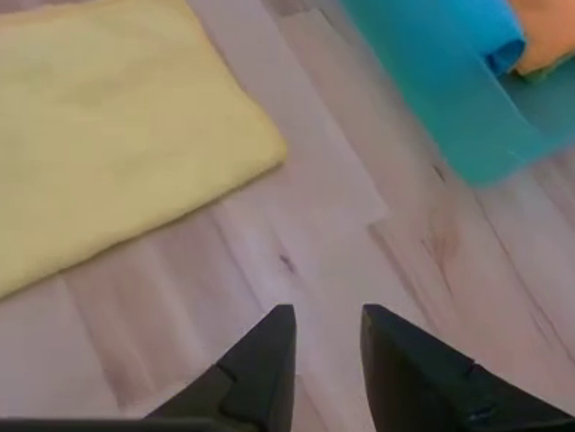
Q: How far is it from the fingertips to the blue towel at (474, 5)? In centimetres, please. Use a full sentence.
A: The distance separating the blue towel at (474, 5) from the fingertips is 25.3 centimetres.
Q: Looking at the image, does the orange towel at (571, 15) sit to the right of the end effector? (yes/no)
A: yes
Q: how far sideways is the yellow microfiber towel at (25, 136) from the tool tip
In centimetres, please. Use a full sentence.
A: The off-center distance of the yellow microfiber towel at (25, 136) from the gripper centerline is 15.0 centimetres to the left.
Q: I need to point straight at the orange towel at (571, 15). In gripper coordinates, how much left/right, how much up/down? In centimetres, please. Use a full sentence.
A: The gripper should go 17.6 centimetres to the right and 8.5 centimetres up.
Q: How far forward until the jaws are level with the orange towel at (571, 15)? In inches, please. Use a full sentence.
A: For the fingertips to be even with the orange towel at (571, 15), the arm must advance 9.5 inches.
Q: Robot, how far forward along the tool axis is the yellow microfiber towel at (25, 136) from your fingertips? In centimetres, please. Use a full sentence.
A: Ignoring sideways offset, the yellow microfiber towel at (25, 136) is ahead of the fingertips along the gripper's axis by 16.3 centimetres.
